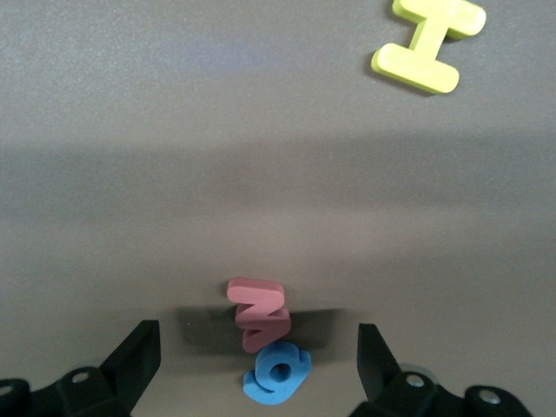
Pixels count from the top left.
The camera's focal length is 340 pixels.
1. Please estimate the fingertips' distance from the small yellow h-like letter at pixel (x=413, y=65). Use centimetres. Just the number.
13.6
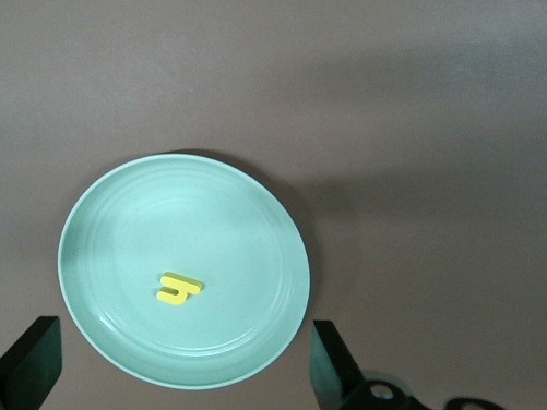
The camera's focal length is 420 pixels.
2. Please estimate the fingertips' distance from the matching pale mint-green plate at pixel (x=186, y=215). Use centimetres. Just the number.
17.9
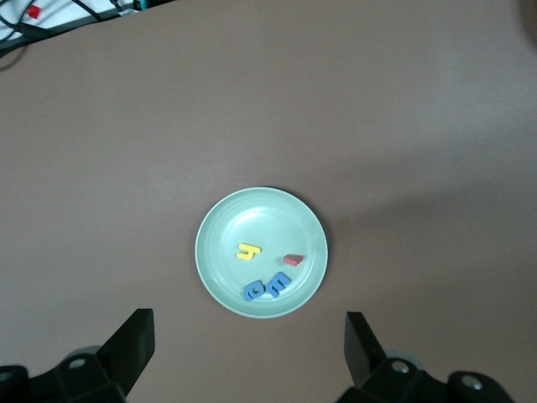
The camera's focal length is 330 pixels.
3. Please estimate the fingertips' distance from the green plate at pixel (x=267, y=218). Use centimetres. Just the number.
34.0
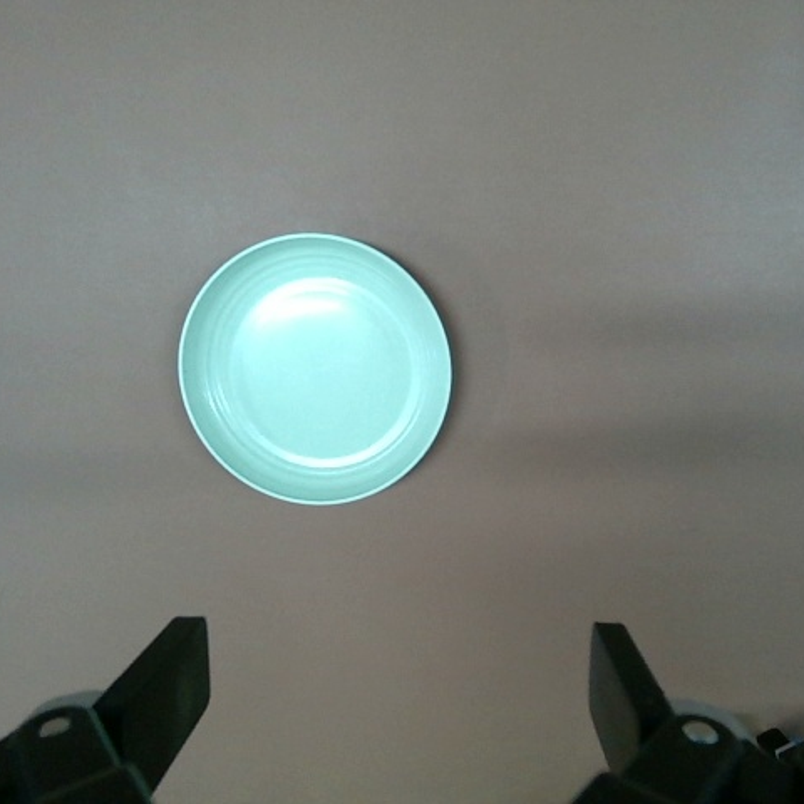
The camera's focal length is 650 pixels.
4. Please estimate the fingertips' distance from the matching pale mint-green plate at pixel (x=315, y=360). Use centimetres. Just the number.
35.1
